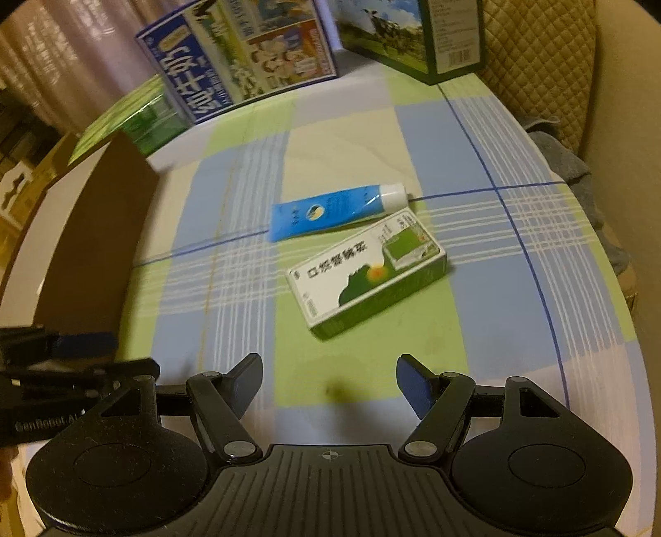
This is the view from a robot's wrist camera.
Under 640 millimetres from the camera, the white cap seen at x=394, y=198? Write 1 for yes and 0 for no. 1
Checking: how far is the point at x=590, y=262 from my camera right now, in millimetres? Roughly 206 millimetres.
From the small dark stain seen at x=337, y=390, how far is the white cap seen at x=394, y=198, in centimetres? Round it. Around 17 centimetres, point to point.
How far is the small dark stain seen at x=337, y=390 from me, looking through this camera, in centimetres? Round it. That's 22 centimetres.
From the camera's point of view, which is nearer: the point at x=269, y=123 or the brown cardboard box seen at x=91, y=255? The brown cardboard box seen at x=91, y=255 sits closer.
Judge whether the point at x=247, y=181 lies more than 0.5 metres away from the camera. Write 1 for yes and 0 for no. 0
